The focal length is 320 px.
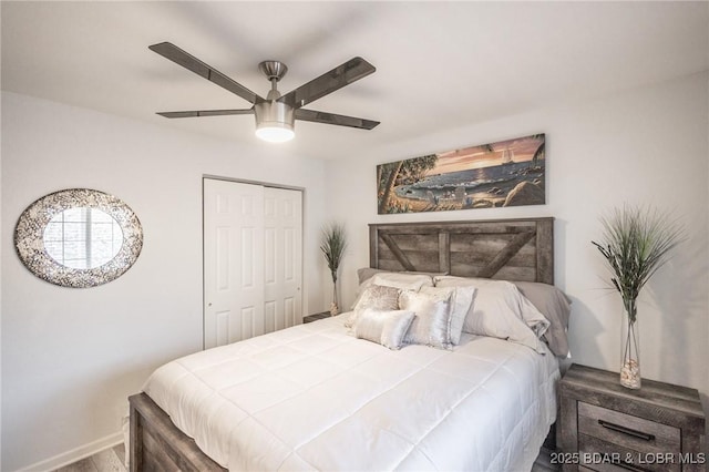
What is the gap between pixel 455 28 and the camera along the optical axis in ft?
5.10

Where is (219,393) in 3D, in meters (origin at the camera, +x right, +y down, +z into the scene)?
(-0.66, 0.77, 1.57)

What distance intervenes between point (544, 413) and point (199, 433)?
198cm

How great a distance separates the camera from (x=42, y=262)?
225 cm

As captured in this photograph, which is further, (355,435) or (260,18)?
(260,18)

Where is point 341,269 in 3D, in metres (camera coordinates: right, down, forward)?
(-0.16, 0.43, 4.09)

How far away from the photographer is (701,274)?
198 centimetres

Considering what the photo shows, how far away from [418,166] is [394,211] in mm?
533

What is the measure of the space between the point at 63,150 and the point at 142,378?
6.25 ft

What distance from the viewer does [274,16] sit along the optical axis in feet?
4.76

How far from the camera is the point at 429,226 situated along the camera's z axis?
3.18 metres

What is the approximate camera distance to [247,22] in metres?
1.50

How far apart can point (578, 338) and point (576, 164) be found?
1.31m

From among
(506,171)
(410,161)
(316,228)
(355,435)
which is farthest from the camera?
(316,228)

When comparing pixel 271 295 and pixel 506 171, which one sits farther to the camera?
pixel 271 295

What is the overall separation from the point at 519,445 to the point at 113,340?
116 inches

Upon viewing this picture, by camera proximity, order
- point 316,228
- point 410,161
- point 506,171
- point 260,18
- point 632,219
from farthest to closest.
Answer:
point 316,228 > point 410,161 > point 506,171 > point 632,219 > point 260,18

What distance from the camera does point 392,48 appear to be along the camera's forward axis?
1713mm

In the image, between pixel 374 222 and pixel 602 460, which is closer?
pixel 602 460

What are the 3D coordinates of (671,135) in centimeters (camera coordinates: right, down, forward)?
(207, -65, 209)

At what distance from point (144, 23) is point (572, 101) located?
2788mm

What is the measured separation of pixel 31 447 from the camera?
7.27 ft

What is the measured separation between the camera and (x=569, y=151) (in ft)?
8.09
